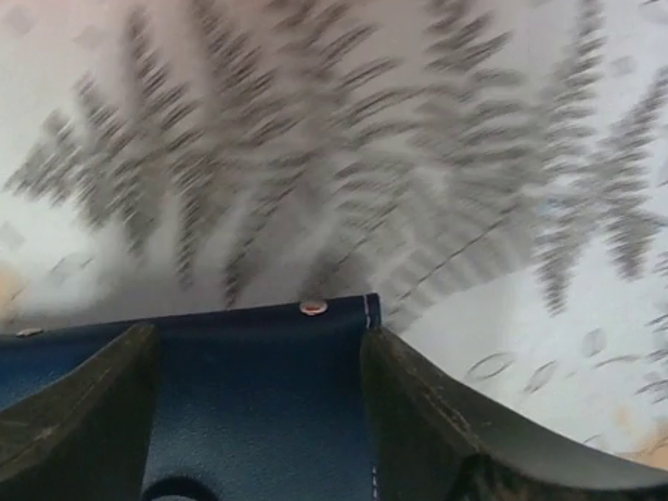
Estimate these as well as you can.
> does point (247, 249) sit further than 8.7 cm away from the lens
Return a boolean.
True
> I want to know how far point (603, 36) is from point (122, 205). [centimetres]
11.9 cm.
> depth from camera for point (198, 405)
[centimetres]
14.6 cm.
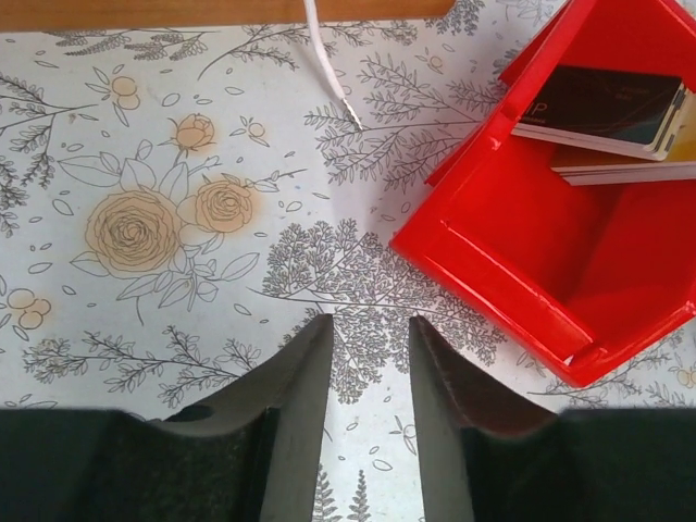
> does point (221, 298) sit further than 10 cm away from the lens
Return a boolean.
True
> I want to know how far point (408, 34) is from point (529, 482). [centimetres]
28.1 cm.
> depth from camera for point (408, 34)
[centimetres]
27.5 cm.
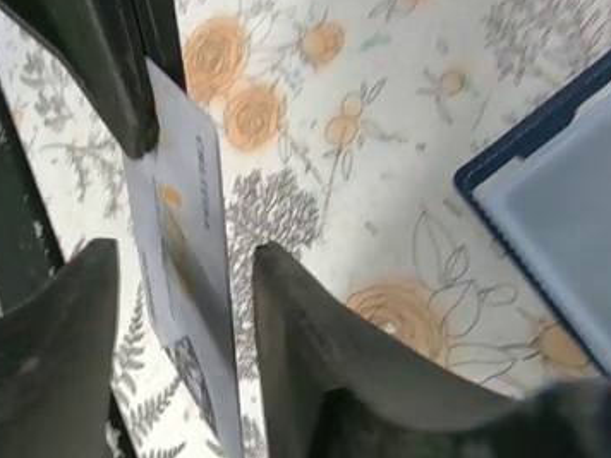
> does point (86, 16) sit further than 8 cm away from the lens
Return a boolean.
True
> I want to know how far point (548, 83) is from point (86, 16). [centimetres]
15.6 cm.
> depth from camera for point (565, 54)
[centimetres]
23.5 cm.
